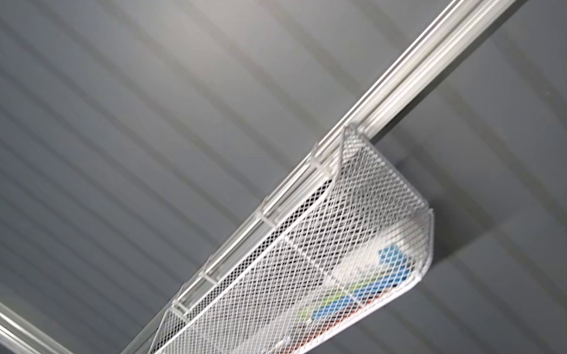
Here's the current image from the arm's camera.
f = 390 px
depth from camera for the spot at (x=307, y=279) Around 38.6 centimetres.
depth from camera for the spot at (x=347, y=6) Around 35.3 centimetres.
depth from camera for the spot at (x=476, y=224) Around 41.1 centimetres.
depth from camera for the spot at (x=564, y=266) Around 39.9 centimetres.
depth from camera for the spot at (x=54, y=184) Around 58.8 centimetres.
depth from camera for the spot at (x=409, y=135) Around 39.1 centimetres.
